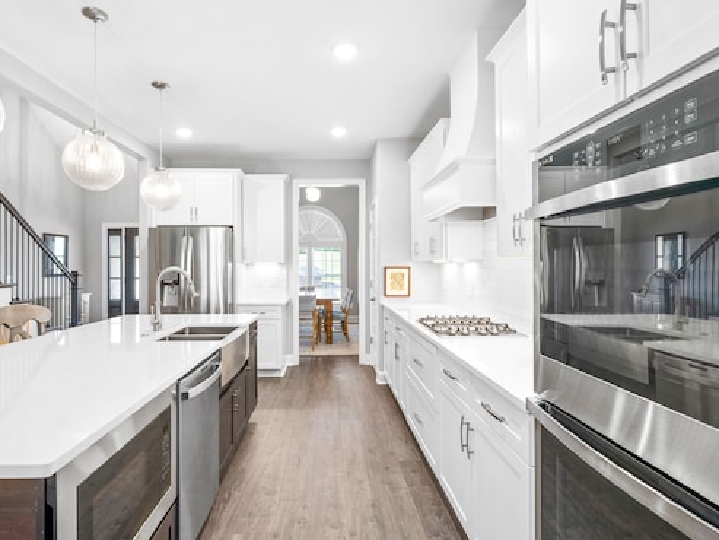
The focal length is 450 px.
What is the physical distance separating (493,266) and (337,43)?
6.25ft

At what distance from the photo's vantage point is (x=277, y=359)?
5384 millimetres

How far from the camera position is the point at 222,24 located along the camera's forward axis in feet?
8.76

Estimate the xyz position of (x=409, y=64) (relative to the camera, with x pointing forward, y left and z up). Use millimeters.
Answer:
(3289, -353, 1491)

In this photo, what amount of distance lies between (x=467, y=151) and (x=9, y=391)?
2.42 metres

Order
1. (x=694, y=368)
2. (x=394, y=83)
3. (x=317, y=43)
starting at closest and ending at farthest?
(x=694, y=368) < (x=317, y=43) < (x=394, y=83)

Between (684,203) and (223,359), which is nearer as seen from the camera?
(684,203)

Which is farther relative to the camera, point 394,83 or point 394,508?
point 394,83

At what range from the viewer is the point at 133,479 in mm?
1421

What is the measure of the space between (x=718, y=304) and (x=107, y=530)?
1500 millimetres

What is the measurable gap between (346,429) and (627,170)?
314 cm

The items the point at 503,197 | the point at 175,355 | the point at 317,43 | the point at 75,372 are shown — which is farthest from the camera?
the point at 317,43

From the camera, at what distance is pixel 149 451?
5.13ft

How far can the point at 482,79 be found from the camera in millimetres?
2737

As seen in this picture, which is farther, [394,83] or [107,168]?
[394,83]

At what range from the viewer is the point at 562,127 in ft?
4.11

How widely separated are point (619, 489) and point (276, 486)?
86.1 inches

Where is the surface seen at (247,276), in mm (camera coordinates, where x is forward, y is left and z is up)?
(6083, 1539, -86)

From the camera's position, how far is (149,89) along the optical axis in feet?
12.1

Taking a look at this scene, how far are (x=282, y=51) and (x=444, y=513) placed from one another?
3.01 meters

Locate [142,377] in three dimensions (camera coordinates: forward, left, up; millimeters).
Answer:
(1646, 811, -398)

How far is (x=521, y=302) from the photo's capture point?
291 cm

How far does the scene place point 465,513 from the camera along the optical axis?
2.06 metres
